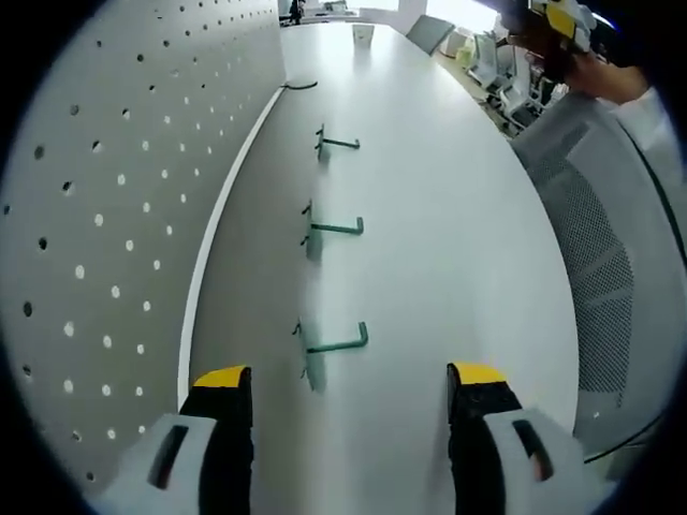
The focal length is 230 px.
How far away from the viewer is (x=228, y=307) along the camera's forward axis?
0.467ft

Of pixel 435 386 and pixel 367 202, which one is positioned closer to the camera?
pixel 435 386

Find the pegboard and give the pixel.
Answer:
(107, 214)

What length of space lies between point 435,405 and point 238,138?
287 millimetres

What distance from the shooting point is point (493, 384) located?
7.4 cm

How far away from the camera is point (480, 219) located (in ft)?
0.588

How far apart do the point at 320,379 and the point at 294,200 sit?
5.44 inches

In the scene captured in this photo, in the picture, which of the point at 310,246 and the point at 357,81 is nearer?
the point at 310,246

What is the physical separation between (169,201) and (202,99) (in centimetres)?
8.7

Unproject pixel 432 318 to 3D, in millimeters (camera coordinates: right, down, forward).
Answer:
(58, 38, 143)

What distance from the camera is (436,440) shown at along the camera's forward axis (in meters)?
0.108

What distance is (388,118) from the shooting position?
0.792ft

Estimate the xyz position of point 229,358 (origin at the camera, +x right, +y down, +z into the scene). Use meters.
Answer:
(-0.079, 0.065, 0.128)

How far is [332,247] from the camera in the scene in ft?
0.538

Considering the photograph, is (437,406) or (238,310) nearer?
(437,406)

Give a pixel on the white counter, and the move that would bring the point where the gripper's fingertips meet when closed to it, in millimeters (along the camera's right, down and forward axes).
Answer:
[462,247], offset (95, -62, 42)

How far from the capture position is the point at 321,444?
108 mm

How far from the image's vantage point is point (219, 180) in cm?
17.0

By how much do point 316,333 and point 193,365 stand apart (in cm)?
9.6
